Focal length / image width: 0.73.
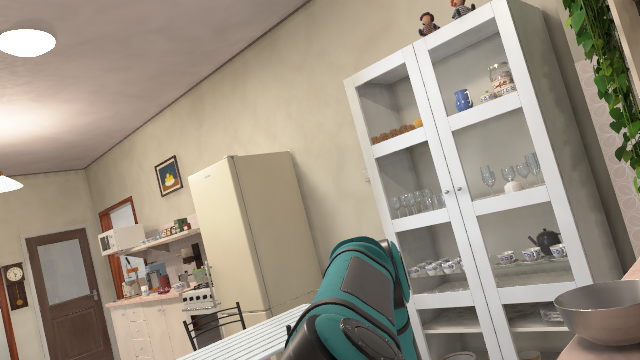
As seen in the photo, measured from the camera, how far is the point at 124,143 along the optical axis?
6122 mm

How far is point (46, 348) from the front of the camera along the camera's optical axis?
20.487 feet

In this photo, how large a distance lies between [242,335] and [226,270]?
1189 mm

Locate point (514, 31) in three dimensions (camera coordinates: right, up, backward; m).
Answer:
(0.892, 0.681, -2.166)

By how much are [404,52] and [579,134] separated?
100.8 centimetres

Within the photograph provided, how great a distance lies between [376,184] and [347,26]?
1307mm

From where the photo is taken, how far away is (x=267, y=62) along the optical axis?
4064 mm

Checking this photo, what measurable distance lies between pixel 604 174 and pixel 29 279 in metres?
6.73

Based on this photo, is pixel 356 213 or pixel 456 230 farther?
pixel 356 213

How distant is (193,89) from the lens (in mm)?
4887

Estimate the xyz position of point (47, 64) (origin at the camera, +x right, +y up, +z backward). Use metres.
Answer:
(-2.062, 0.874, -3.575)

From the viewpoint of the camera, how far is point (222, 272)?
3.75 meters

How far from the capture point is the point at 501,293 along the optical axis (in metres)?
2.36

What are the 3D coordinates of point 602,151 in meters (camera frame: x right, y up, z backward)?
(1.342, 0.135, -2.244)

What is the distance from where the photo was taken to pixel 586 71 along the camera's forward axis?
2250 mm

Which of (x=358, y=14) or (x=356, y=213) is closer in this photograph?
(x=358, y=14)

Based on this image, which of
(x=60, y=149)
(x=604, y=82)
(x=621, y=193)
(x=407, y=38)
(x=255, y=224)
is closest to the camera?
(x=604, y=82)

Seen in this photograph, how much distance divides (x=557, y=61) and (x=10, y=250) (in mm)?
6707

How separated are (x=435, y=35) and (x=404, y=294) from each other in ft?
6.43

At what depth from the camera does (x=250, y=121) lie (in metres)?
4.32

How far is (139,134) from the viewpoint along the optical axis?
581.1 centimetres

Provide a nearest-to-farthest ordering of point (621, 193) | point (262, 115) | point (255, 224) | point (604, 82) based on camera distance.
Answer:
point (604, 82), point (621, 193), point (255, 224), point (262, 115)

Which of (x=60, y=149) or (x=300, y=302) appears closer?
(x=300, y=302)
